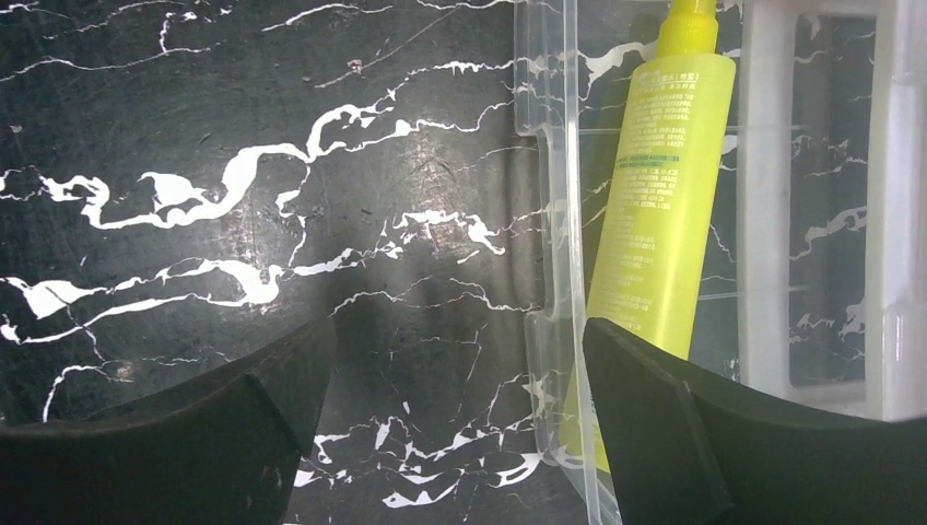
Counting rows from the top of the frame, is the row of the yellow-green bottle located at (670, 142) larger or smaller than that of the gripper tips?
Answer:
smaller
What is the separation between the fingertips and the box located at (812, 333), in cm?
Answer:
about 22.4 centimeters
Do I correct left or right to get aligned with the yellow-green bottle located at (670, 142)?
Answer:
right
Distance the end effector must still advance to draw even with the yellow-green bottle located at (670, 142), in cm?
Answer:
about 7.2 centimeters
